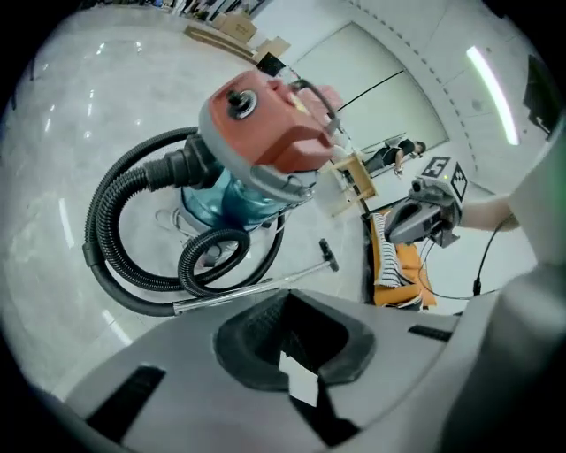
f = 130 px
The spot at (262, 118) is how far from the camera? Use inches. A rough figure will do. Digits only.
6

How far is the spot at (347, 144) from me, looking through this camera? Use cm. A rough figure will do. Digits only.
216

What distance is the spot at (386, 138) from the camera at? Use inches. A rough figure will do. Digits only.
86

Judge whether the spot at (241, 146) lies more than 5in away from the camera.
yes

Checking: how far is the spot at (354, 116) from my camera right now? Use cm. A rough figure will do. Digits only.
227

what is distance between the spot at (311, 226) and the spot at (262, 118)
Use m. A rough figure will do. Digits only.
0.80

